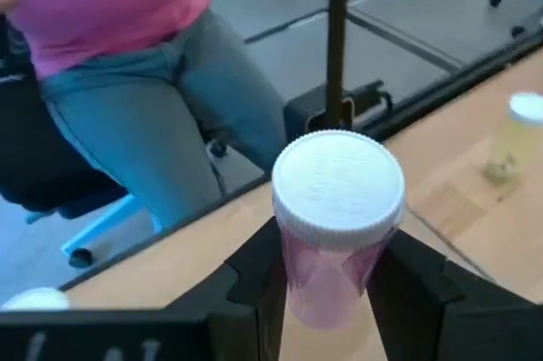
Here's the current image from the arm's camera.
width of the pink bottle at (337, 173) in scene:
0.9 inches
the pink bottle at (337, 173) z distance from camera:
2.9 inches
